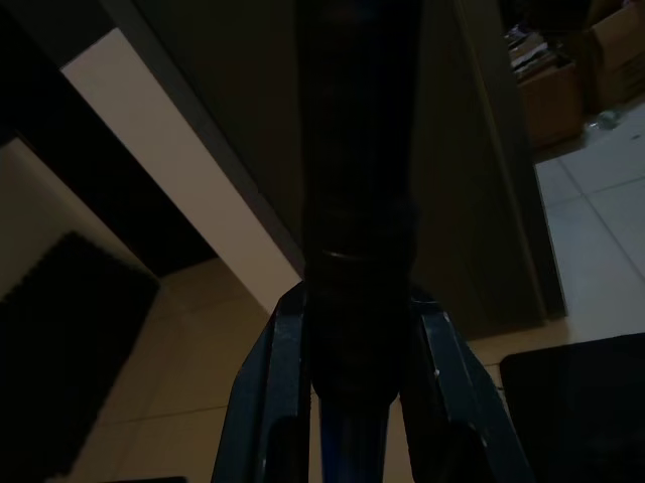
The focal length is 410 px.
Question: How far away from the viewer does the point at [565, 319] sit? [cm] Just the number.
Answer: 93.2

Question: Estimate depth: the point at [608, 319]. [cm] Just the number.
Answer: 88.9

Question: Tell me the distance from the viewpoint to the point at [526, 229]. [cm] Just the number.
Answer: 81.5

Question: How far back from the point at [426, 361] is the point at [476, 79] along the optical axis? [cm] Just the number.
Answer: 58.7

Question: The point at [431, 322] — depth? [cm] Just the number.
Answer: 7.9

